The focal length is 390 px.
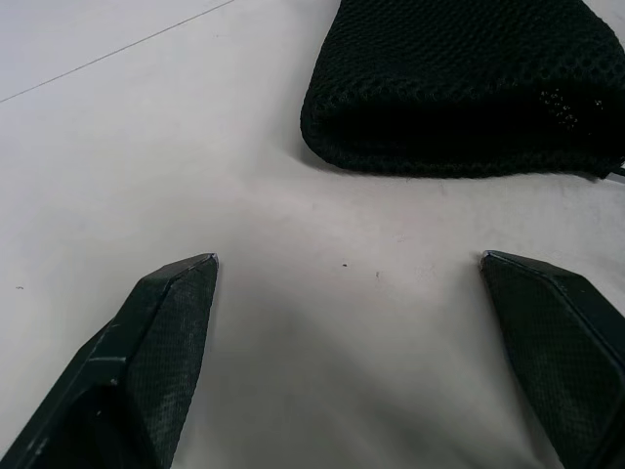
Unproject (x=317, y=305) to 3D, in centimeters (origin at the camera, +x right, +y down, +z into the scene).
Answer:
(0.1, 1.8, 10.0)

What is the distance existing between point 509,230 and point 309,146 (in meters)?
0.065

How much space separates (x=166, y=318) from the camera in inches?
2.73

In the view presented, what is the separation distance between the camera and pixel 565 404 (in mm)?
67

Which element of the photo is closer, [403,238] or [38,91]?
[403,238]

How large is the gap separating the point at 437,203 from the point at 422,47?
0.050m

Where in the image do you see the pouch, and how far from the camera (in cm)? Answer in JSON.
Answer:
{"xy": [468, 88], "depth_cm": 10.5}

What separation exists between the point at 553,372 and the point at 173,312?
71 millimetres

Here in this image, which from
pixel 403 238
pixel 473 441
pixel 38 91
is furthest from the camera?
pixel 38 91

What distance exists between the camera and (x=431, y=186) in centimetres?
11.8

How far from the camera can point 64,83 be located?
0.605 feet

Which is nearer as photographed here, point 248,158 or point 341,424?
point 341,424

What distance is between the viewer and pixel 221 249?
0.113 meters

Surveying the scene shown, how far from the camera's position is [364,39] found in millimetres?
128

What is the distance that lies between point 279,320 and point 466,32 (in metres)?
0.105

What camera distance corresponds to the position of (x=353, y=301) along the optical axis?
0.100 metres

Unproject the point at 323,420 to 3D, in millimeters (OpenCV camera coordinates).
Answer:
(2, 41, 84)

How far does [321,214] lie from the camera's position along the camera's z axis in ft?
0.380
